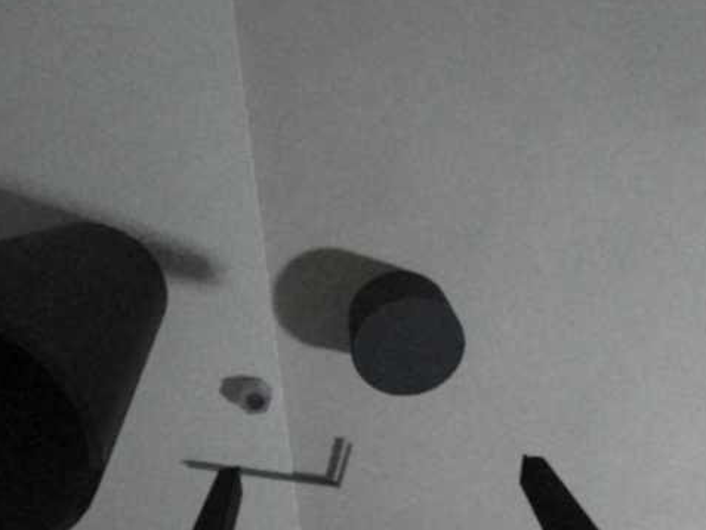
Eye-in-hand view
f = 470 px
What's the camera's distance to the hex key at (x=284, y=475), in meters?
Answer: 0.22 m from the camera.
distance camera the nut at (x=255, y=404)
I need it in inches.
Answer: 8 in from the camera.
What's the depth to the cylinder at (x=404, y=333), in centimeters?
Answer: Roughly 17 cm.
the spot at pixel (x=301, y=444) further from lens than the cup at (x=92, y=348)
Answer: yes
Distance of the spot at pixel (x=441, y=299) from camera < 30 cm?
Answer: yes
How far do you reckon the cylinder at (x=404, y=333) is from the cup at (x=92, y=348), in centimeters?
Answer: About 10 cm.
